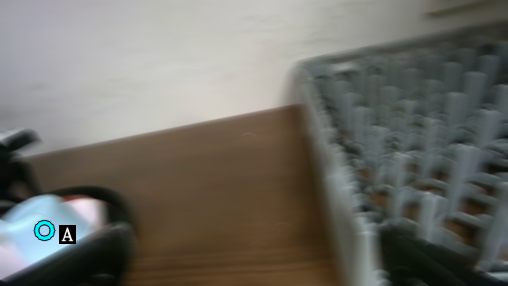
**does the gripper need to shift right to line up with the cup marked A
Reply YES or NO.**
NO.

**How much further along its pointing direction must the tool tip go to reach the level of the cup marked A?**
Approximately 0.147 metres.

